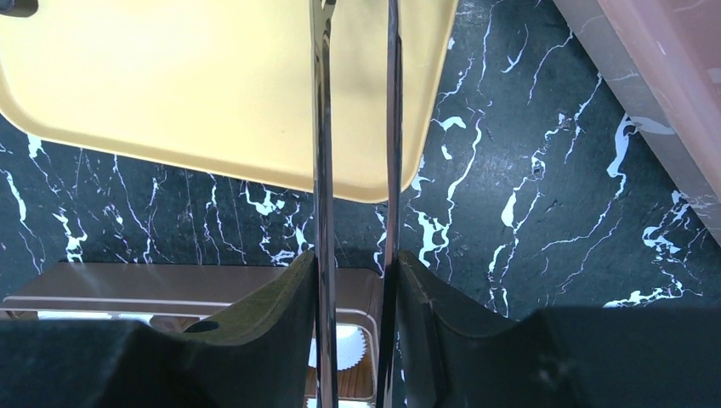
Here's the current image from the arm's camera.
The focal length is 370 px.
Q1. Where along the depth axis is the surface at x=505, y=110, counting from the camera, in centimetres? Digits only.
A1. 23.3

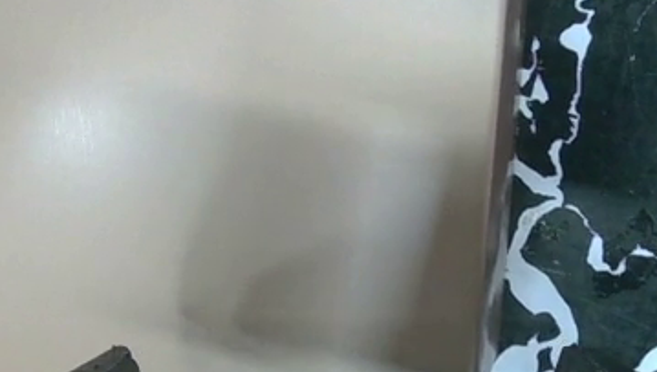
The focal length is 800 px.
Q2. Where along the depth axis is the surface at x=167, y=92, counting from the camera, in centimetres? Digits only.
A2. 14.8

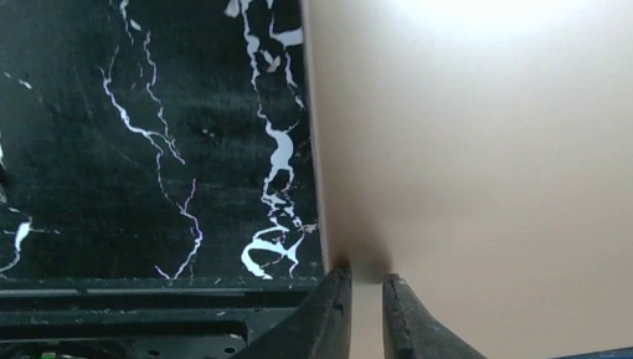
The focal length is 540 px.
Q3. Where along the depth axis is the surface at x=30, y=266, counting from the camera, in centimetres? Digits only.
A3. 25.4

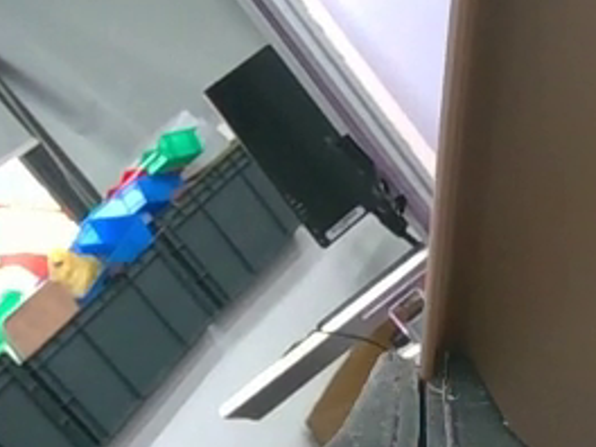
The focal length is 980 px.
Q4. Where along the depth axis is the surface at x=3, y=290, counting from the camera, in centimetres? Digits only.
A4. 302.7

